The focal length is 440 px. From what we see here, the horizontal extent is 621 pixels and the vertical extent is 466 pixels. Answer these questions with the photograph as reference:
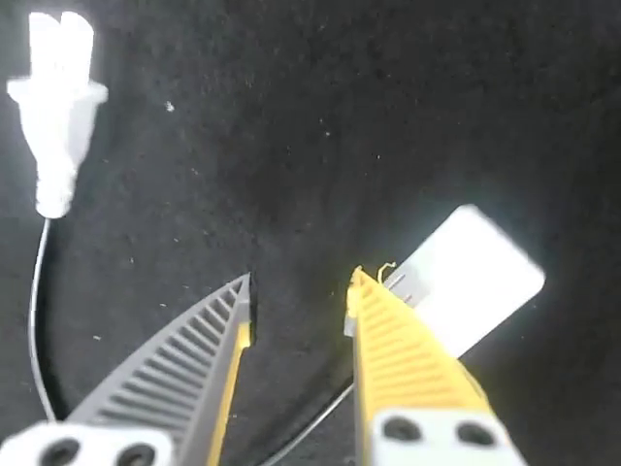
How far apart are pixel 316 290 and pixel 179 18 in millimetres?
94

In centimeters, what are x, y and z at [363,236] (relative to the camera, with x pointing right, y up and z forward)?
(2.1, -0.3, 14.4)

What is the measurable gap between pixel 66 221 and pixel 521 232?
14.7 centimetres

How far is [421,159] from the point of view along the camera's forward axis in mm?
137

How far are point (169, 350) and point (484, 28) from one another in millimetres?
120

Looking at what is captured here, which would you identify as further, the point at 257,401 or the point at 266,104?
the point at 257,401

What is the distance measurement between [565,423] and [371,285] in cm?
10.3

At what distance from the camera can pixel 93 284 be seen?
0.494 feet

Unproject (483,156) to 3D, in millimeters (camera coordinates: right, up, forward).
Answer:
(57, 22, 136)

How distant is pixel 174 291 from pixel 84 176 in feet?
0.154

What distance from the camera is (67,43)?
0.410 feet

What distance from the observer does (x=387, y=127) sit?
134 millimetres

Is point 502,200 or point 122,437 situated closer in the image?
point 122,437

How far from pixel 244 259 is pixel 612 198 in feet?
0.390

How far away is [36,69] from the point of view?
4.96 inches

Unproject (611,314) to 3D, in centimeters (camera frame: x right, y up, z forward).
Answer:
(10.6, -2.9, 15.0)

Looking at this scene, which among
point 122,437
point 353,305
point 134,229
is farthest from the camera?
point 134,229

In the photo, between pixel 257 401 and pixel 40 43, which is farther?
pixel 257 401

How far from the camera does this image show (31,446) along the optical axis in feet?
0.222

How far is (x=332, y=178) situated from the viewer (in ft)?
0.456

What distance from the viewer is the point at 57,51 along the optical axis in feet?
0.410

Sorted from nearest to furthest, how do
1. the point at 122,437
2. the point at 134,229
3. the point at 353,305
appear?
the point at 122,437 → the point at 353,305 → the point at 134,229

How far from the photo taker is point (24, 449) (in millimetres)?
67
